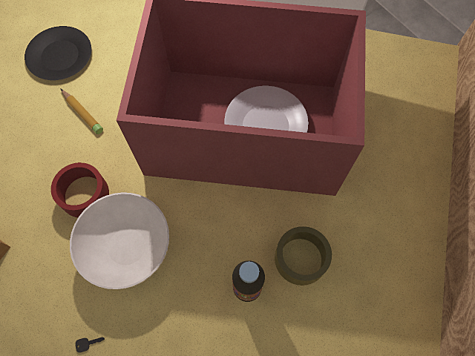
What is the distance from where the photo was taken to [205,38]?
0.878m

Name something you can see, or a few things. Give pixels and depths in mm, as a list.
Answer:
- plate (58, 53): 1012 mm
- key (86, 343): 781 mm

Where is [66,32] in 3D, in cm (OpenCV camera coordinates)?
(-38.5, -32.8, 102.4)

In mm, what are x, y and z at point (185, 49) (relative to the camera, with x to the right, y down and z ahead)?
(-104, -259, 916)

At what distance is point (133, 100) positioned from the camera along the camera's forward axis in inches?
29.01

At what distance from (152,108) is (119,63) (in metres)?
0.208

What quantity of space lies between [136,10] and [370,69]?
1.821ft

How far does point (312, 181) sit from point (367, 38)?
0.408 m

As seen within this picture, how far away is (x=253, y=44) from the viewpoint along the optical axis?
88.0 centimetres

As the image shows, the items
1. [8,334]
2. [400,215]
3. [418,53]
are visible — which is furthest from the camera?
[418,53]

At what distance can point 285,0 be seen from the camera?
216.6cm

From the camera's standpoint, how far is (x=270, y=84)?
98.1 cm

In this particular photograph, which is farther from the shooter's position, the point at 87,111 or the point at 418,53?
the point at 418,53

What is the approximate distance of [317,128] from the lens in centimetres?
94.0

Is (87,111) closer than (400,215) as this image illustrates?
No

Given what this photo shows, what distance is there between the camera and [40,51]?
3.317 ft

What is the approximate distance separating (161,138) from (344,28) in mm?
379

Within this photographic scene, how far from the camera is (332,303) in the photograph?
2.655 ft
